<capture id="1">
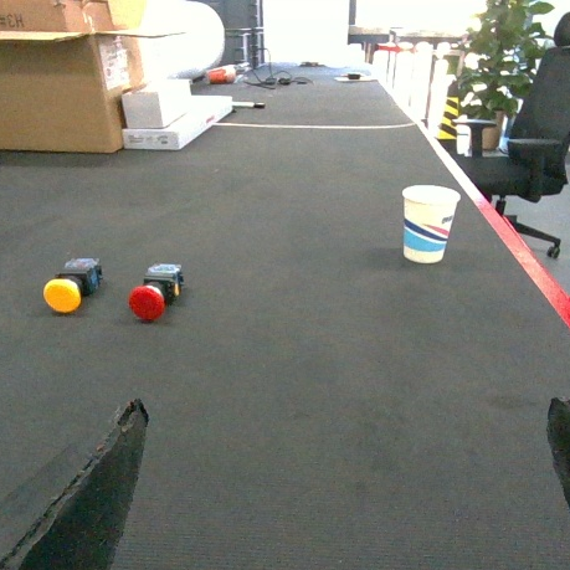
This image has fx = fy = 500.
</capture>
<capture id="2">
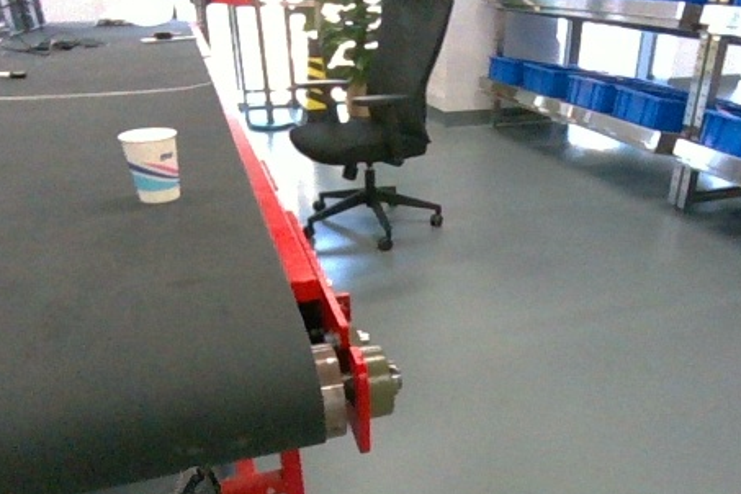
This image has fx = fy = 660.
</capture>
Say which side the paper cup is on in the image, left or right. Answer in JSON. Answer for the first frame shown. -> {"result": "right"}
